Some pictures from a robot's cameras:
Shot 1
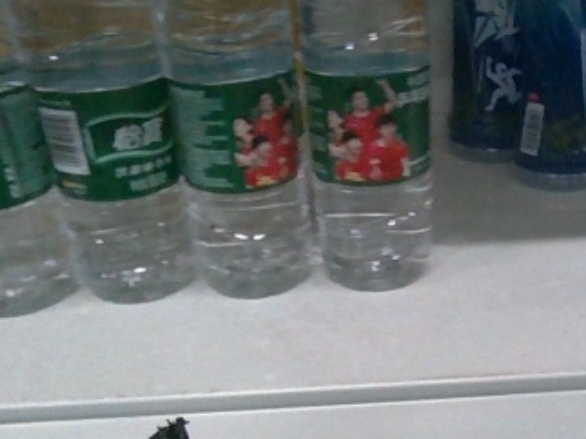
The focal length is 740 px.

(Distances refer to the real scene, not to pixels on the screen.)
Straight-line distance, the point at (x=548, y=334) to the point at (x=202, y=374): 165 millimeters.
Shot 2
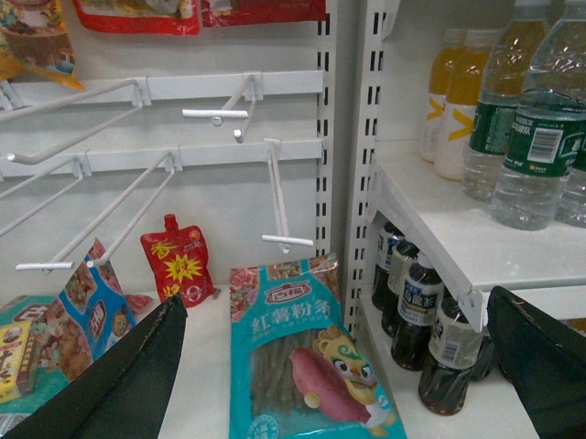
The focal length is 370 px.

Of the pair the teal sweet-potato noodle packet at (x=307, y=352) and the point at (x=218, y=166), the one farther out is the point at (x=218, y=166).
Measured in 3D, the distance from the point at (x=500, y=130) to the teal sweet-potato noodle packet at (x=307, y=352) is 356 millimeters.
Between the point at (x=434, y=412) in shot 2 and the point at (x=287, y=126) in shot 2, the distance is 473 millimeters.
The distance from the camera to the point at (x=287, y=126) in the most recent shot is 564 millimeters.
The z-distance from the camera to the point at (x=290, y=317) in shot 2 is 552 millimeters.
